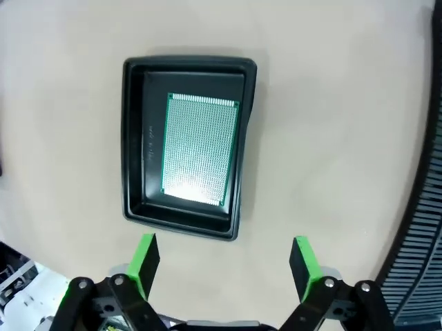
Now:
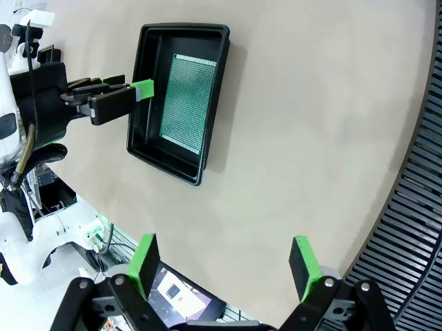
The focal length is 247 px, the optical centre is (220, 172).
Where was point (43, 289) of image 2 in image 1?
out of view
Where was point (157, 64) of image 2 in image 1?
[144, 107]
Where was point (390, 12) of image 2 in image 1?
[399, 43]
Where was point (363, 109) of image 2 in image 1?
[385, 134]
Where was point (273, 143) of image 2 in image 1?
[306, 179]
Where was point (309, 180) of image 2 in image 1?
[344, 206]
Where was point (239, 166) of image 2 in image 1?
[271, 209]
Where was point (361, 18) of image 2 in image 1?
[377, 49]
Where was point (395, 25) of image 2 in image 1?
[404, 55]
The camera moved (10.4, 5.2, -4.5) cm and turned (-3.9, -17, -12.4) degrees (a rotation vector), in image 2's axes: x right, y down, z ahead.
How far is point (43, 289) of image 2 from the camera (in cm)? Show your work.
Match in image 1: out of view, so can't triangulate
Depth: about 238.8 cm
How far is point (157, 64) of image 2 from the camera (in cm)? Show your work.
Match in image 1: (144, 107)
Lens distortion: too large to triangulate
Depth: about 31.9 cm
